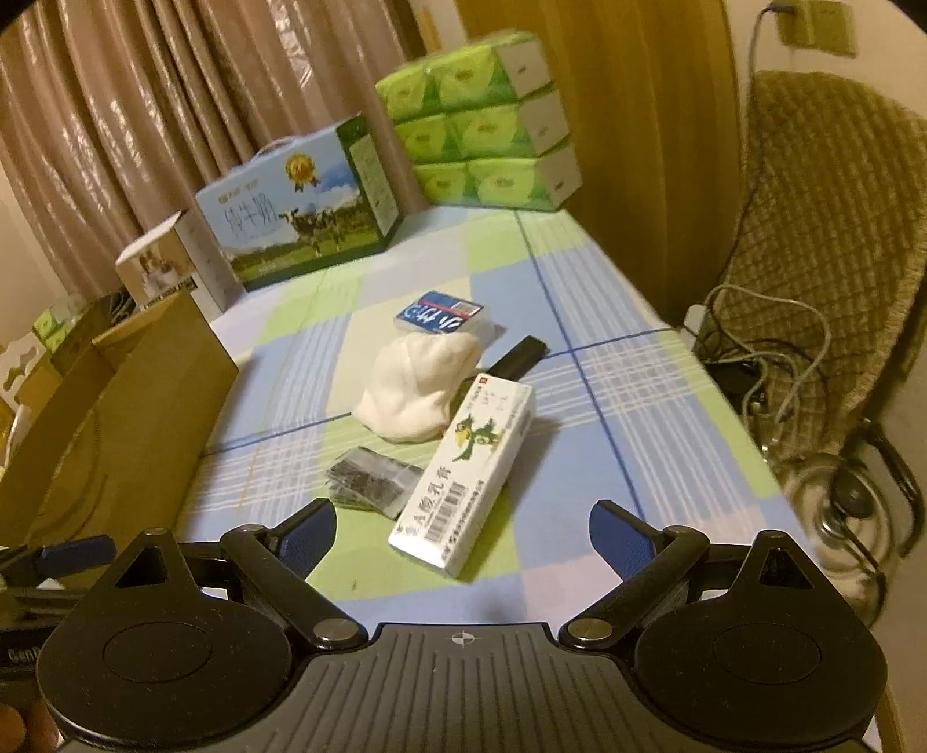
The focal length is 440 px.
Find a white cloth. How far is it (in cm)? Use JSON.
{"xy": [416, 375], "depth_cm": 31.5}
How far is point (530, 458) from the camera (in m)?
0.288
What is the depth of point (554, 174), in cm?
52.2
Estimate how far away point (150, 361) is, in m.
0.339
